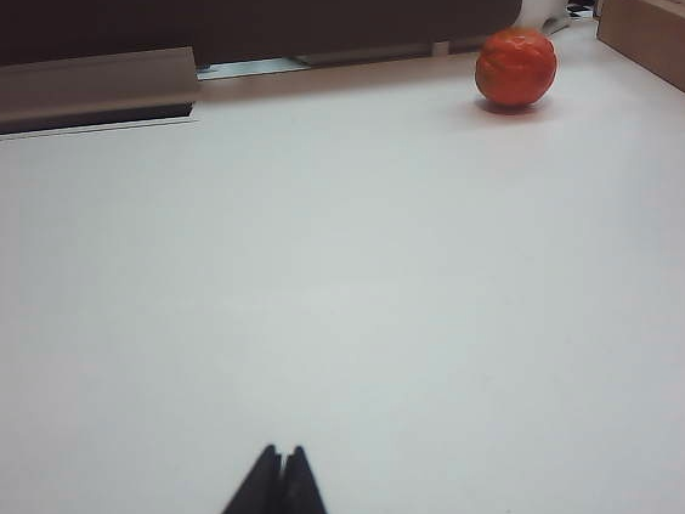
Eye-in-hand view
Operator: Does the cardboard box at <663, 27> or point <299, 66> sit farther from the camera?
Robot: point <299, 66>
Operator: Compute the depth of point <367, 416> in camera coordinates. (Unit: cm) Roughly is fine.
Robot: roughly 27 cm
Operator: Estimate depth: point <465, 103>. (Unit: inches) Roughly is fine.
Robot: roughly 24 in
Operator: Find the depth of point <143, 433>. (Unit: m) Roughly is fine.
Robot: roughly 0.27 m
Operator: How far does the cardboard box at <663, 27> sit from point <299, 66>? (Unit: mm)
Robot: roughly 443 mm
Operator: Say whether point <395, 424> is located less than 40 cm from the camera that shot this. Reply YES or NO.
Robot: YES
